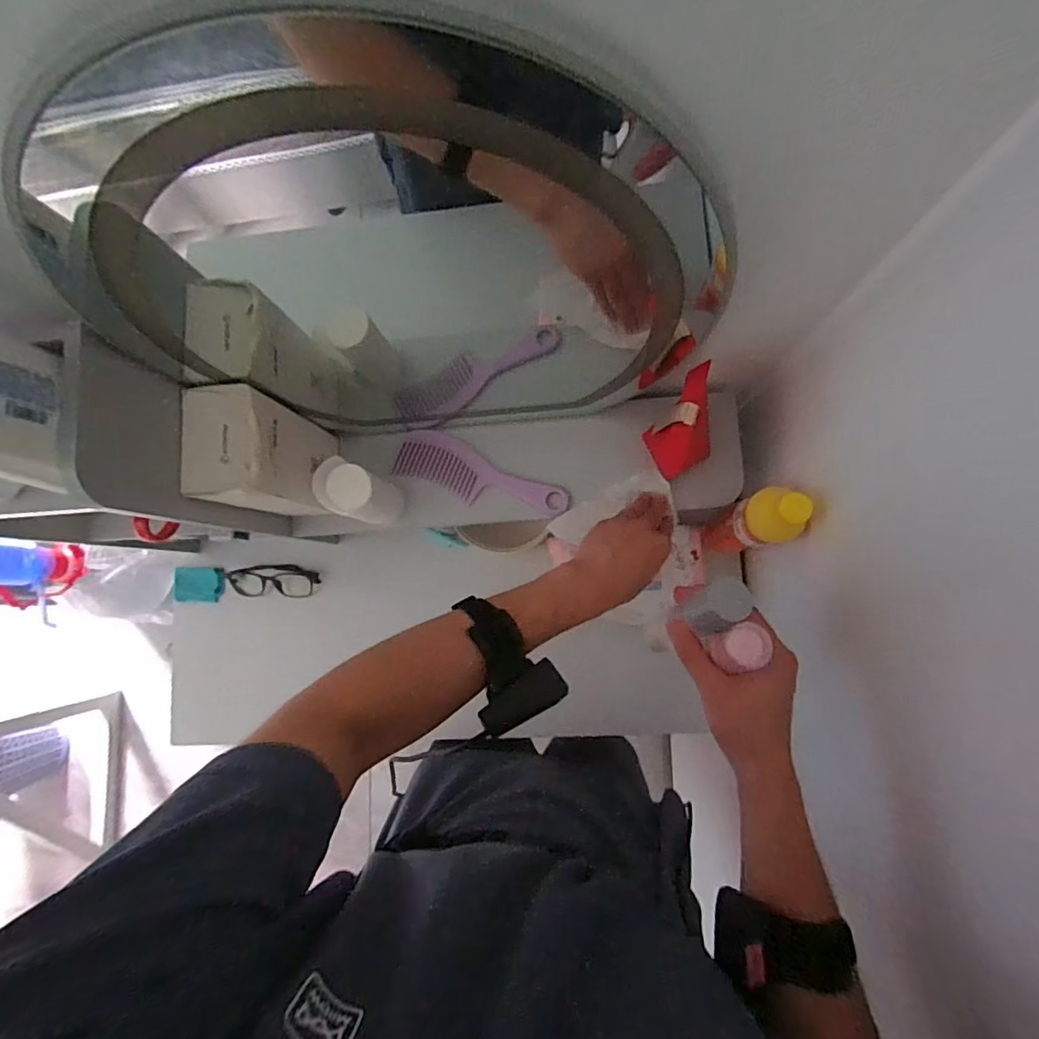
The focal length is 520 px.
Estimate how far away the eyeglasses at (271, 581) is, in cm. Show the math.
Edges: (225, 581), (321, 581)
Actual span ≈ 14.0 cm
Span in pixels = 321 - 225 = 96 px
Distance = focal length × actual span / span in pixels = 520 × 14.0 / 96 = 75.8 cm
